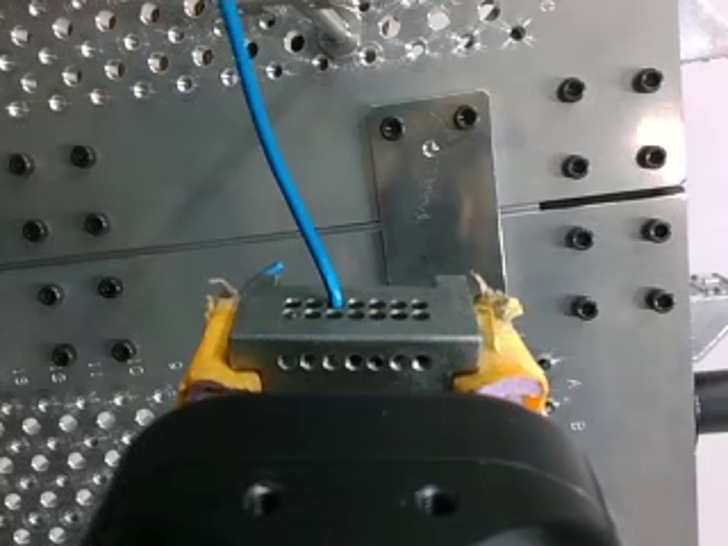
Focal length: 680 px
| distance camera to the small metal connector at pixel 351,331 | 11.6cm |
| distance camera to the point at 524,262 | 29.5cm |
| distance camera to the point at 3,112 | 30.8cm |
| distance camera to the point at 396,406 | 8.7cm |
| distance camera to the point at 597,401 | 30.4cm |
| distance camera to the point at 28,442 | 34.2cm |
